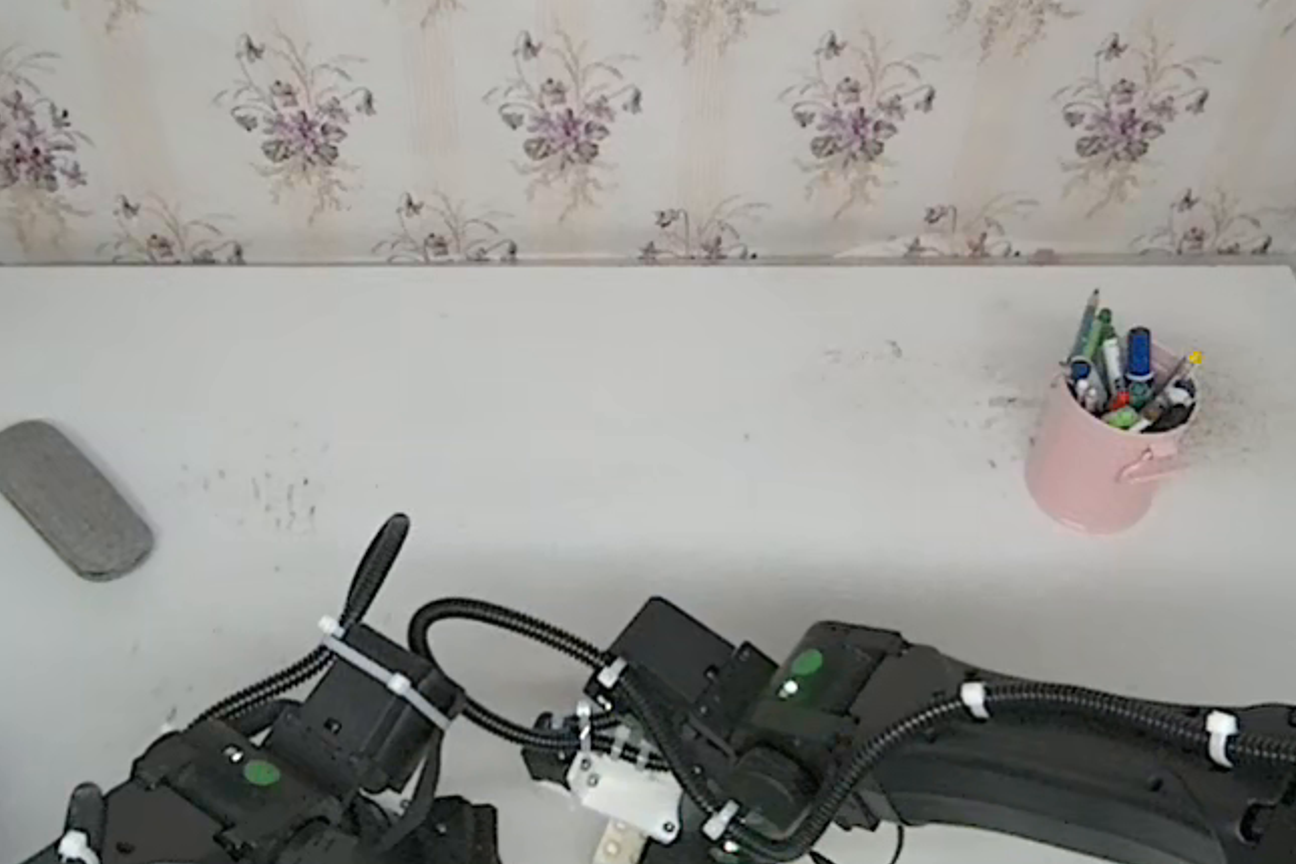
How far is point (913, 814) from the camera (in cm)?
59.3
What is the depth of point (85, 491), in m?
1.04
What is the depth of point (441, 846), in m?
0.75
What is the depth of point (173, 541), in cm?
105.0
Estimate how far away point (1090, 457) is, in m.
0.99
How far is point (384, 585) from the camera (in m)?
0.74
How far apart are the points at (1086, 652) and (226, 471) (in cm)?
61.7
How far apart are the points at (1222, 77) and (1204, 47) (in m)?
0.04
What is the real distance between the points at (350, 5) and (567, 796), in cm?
60.5
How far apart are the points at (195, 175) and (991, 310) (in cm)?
65.6
